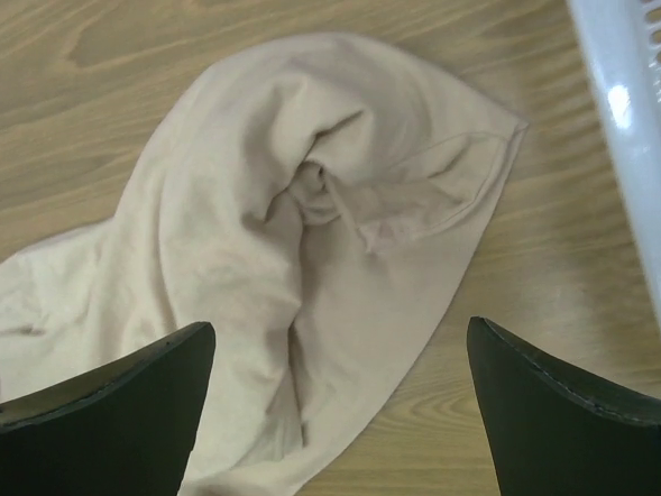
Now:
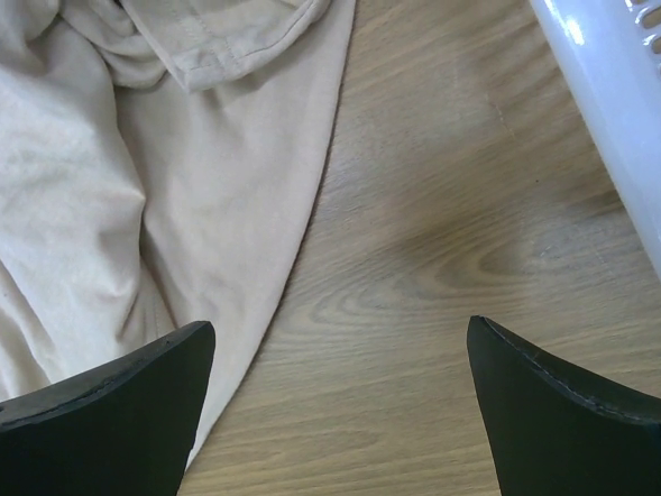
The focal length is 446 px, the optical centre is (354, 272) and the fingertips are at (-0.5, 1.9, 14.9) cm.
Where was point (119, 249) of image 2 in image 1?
[277, 343]
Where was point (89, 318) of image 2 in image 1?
[241, 389]
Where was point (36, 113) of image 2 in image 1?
[247, 247]
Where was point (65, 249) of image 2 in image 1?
[239, 338]
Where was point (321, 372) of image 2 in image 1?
[410, 452]
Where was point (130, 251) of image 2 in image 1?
[284, 344]
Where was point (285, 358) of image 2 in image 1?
[382, 437]
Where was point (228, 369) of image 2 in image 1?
[332, 436]
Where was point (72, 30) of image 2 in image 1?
[288, 195]
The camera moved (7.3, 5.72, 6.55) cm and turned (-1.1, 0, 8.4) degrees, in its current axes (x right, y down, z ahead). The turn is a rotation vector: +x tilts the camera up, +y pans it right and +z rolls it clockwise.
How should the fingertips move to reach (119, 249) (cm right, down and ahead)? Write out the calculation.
Same point in image 1: (277, 343)
Lens distortion: small
With the camera's turn undone = (277, 343) rotated by (1.1, 0, -8.4) degrees = (288, 345)
Disparity in x = 288 − 119 = 169 px
Pixels from centre = 288 − 354 = -66 px
Depth = (focal length × move right − pixels from centre × move ahead) ÷ disparity = (446 × 7.3 − (-66) × 6.55) ÷ 169 = (3255.8 − (-432.3)) ÷ 169 = 3688.1 ÷ 169 = 21.8 cm
Right of the camera = (x − centre x) × depth ÷ focal length = (119 − 354) × 21.8 ÷ 446 = -11.5 cm
Down from the camera = (y − centre y) × depth ÷ focal length = (249 − 272) × 21.8 ÷ 446 = -1.1 cm
From the fingertips = (right, down, depth) − fingertips = (-11.5, -1.1, 21.8) − (-0.5, 1.9, 14.9) = (-11.0, -3.0, 6.9) cm
Would the fingertips close on that exact spot? no
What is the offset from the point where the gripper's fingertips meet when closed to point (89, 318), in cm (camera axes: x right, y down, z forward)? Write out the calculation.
Same point in image 1: (241, 389)
Lens distortion: small
With the camera's turn undone = (241, 389) rotated by (1.1, 0, -8.4) degrees = (259, 395)
Disparity in x = 259 − 89 = 170 px
Pixels from centre = 259 − 354 = -95 px
Depth = (focal length × move right − pixels from centre × move ahead) ÷ disparity = (446 × 7.3 − (-95) × 6.55) ÷ 170 = (3255.8 − (-622.25)) ÷ 170 = 3878.05 ÷ 170 = 22.8 cm
Right of the camera ≈ -13.8 cm
Down from the camera ≈ 2.4 cm
From the fingertips = (right, down, depth) − fingertips = (-13.8, 2.4, 22.8) − (-0.5, 1.9, 14.9) = (-13.3, 0.5, 7.9) cm
Would the fingertips close on that exact spot? no
